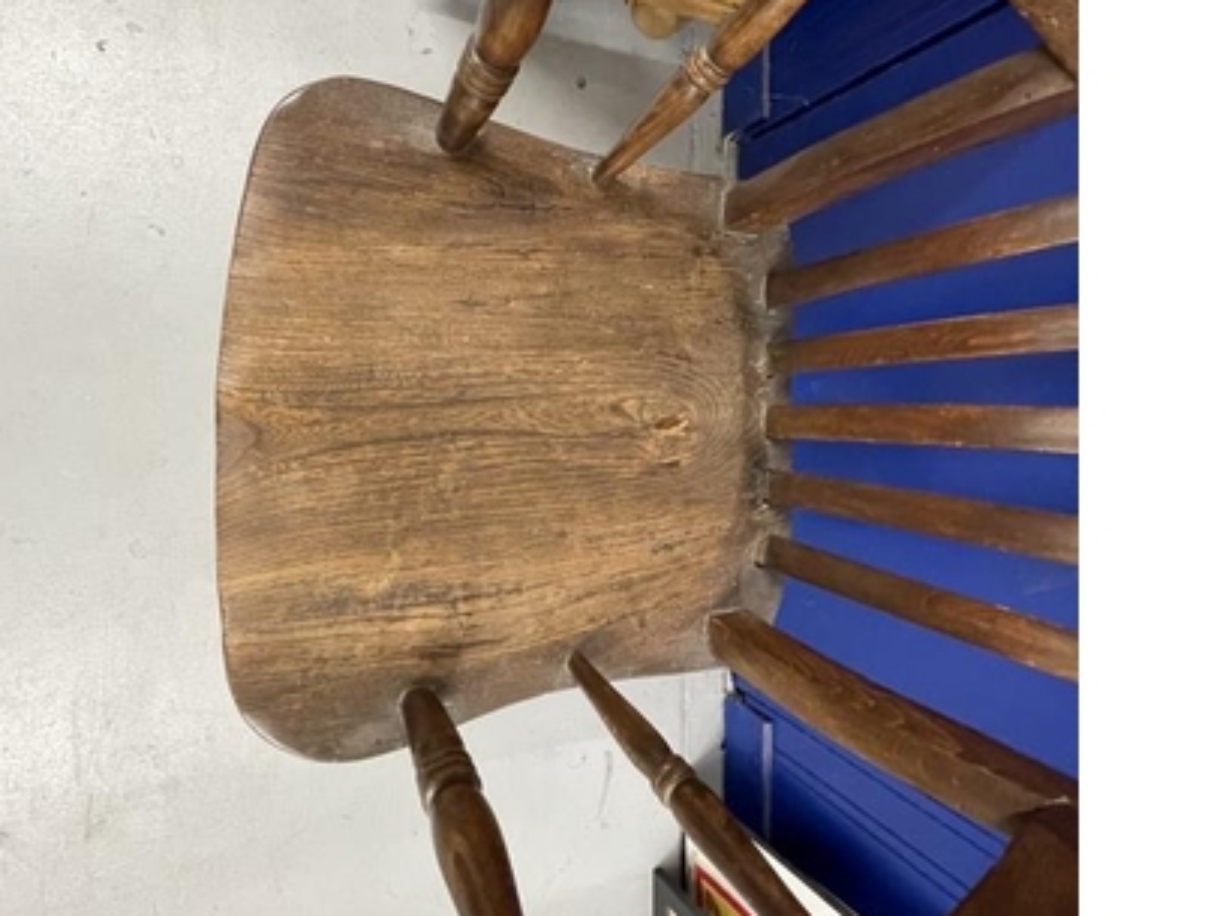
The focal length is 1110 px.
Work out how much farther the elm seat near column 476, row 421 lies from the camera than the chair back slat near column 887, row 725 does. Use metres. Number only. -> 0.110
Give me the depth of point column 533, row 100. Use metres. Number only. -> 1.083
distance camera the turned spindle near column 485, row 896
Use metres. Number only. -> 0.584
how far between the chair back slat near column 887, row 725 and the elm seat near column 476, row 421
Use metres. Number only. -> 0.309
